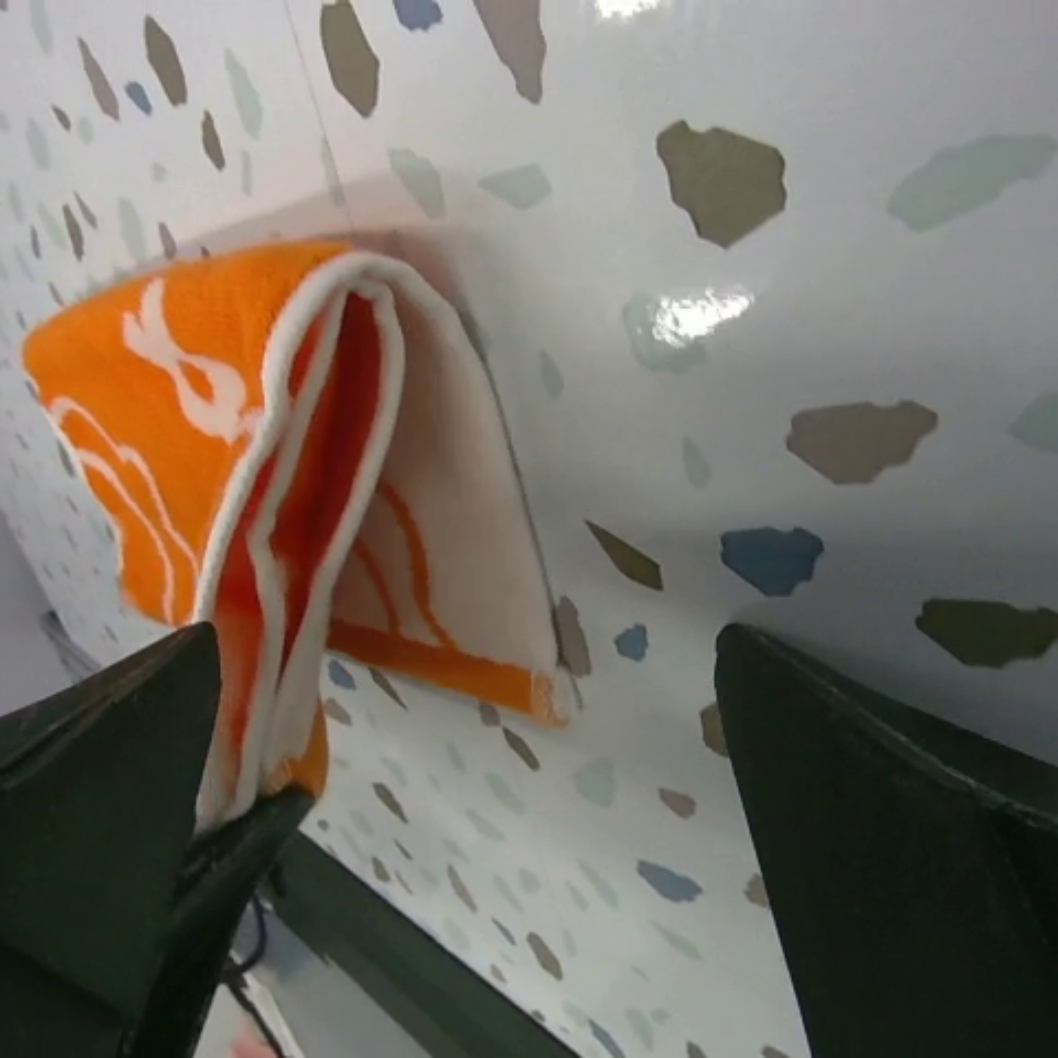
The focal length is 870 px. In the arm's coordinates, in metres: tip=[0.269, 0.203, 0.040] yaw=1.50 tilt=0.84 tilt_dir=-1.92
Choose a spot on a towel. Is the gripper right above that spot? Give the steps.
Towel: pixel (274, 413)
Spot straight below the gripper: (598, 561)
Error right in the image ≈ -0.039 m
Error up in the image ≈ 0.032 m
Image right, in the arm's axes = (cos(yaw), sin(yaw)) = (cos(1.50), sin(1.50)) = (0.071, 0.997)
Image up, in the arm's axes = (-sin(yaw), cos(yaw)) = (-0.997, 0.071)
Move = error right × image right + error up × image up = -0.039 × (0.071, 0.997) + 0.032 × (-0.997, 0.071) = (-0.035, -0.037) m
Goal = tip + move = (0.269, 0.203) + (-0.035, -0.037) = (0.234, 0.166) m
Length of the move = √((-0.035)² + (-0.037)²) = 0.051 m
Lined up (within 0.02 m)? 0.051 ≥ 0.02, so no
